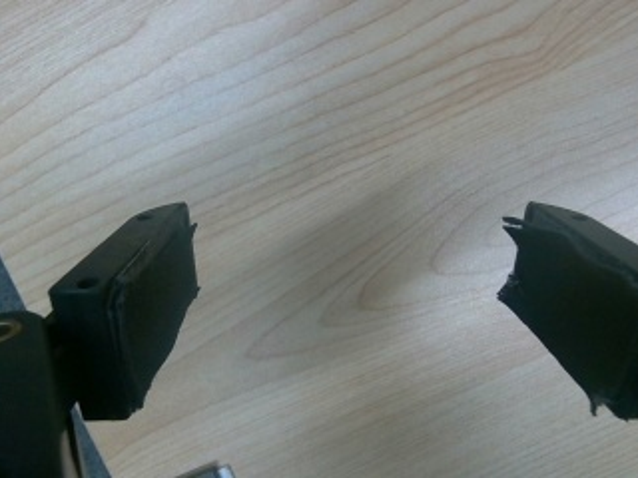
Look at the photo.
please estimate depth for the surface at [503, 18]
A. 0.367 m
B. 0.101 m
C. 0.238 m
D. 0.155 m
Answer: D
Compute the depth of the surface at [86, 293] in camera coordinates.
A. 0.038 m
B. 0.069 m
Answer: B
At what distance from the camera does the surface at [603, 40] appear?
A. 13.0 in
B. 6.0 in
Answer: B
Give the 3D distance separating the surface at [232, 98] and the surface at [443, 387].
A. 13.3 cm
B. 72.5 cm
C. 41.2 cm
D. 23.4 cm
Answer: A
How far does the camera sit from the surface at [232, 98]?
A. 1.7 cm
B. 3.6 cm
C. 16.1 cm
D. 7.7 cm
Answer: C
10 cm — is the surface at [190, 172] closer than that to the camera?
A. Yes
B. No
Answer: B
